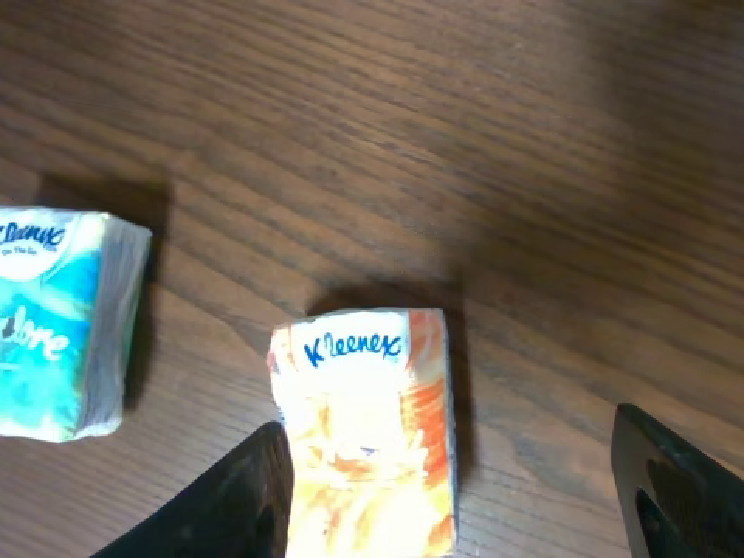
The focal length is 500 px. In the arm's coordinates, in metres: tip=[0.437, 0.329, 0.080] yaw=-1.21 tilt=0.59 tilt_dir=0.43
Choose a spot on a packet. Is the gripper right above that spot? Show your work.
Packet: pixel (42, 312)
Where the gripper would land: (448, 422)
Gap right in the image: about -0.126 m
Gap up in the image: about 0.032 m
Image right, in the arm's axes = (cos(yaw), sin(yaw)) = (cos(-1.21), sin(-1.21)) = (0.353, -0.936)
Image up, in the arm's axes = (-sin(yaw), cos(yaw)) = (0.936, 0.353)
Move = gap right * image right + gap up * image up = -0.126 * (0.353, -0.936) + 0.032 * (0.936, 0.353) = (-0.015, 0.129) m
New position = tip + move = (0.437, 0.329) + (-0.015, 0.129) = (0.422, 0.458) m
Length of the move = sqrt((-0.015)^2 + 0.129^2) = 0.130 m
Lined up (within 0.02 m)? 0.130 >= 0.02, so no
